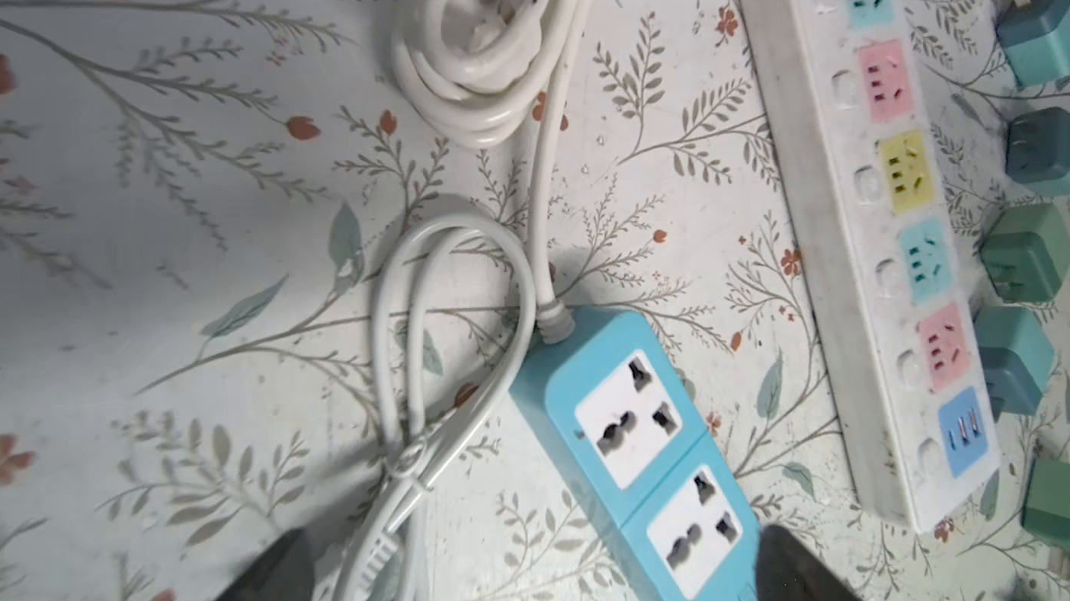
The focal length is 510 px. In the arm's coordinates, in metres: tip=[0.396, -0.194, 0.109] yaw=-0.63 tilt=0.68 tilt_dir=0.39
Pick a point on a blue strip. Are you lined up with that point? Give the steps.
Blue strip: pixel (632, 464)
Where the gripper would land if it went straight down: (432, 454)
Offset right in the image: about 0.067 m
Offset up in the image: about -0.007 m
Image right, in the arm's axes = (cos(yaw), sin(yaw)) = (cos(-0.63), sin(-0.63)) = (0.808, -0.589)
Image up, in the arm's axes = (-sin(yaw), cos(yaw)) = (0.589, 0.808)
Move = offset right * image right + offset up * image up = 0.067 * (0.808, -0.589) + (-0.007) * (0.589, 0.808) = (0.050, -0.045) m
Target = tip + move = (0.396, -0.194) + (0.050, -0.045) = (0.446, -0.239) m
Length of the move = sqrt(0.050^2 + (-0.045)^2) = 0.067 m
Lined up (within 0.02 m)? 0.067 >= 0.02, so no
